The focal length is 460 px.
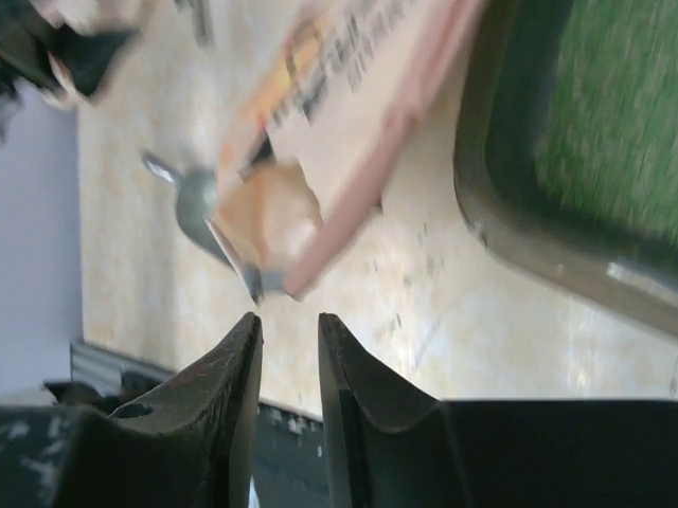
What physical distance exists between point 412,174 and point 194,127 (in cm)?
30.8

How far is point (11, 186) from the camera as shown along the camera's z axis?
2.392 feet

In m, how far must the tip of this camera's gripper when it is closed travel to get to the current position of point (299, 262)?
0.05

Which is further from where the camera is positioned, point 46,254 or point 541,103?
point 46,254

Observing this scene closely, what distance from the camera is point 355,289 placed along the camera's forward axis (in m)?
0.41

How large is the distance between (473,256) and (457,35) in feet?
0.76

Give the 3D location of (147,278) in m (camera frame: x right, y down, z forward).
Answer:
(-0.272, 0.035, 0.631)

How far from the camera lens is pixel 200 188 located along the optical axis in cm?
50.5

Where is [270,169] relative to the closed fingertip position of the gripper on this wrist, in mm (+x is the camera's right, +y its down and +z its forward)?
(-19, -63, 78)

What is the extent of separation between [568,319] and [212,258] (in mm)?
379

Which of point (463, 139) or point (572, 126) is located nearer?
point (463, 139)

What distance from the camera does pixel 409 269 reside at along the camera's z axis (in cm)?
37.9

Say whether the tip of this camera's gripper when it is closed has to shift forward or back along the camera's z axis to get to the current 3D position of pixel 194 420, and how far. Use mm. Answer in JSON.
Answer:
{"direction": "back", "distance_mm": 86}

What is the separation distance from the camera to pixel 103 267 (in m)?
0.72

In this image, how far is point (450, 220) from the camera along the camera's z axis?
0.36m

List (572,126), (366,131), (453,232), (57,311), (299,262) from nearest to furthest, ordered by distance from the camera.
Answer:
(366,131), (299,262), (572,126), (453,232), (57,311)

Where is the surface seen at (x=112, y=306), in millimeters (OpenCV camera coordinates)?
(-360, 83, 702)

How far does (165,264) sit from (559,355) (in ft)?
1.57

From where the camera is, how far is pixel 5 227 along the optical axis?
72.4 centimetres

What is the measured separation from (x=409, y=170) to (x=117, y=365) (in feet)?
1.88

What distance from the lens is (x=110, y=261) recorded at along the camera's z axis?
699 mm

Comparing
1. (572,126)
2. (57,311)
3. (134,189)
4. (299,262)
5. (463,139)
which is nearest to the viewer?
(299,262)

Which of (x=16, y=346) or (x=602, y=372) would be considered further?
(x=16, y=346)

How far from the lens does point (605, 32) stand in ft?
0.93

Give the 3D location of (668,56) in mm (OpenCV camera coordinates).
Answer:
(182, -109, 266)

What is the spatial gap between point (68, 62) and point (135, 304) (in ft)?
1.24

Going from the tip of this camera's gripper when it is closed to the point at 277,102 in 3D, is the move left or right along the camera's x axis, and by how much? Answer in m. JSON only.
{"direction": "left", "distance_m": 0.021}
